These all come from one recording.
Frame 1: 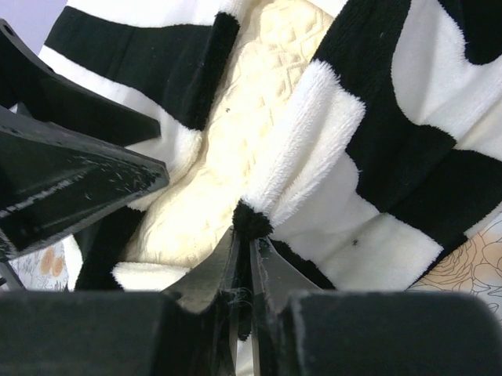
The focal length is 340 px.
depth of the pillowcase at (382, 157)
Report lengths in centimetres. 18.6
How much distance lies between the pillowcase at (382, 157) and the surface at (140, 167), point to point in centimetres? 12.9
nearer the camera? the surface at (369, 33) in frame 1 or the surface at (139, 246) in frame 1 surface at (369, 33) in frame 1
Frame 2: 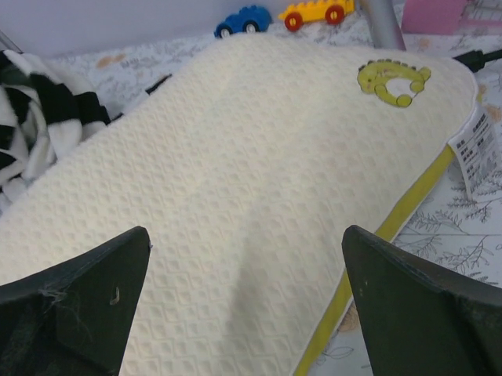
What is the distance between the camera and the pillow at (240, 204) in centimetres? 29.3
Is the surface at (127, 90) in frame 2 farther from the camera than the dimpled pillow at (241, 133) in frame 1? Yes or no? Yes
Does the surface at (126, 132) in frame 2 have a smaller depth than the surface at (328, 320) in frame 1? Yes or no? No
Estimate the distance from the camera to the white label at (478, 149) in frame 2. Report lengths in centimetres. 30.7
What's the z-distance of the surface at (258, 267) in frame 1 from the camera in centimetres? 9.5
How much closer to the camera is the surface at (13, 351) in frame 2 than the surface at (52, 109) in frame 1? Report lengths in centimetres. 16.1
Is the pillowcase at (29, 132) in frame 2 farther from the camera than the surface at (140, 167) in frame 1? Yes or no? Yes
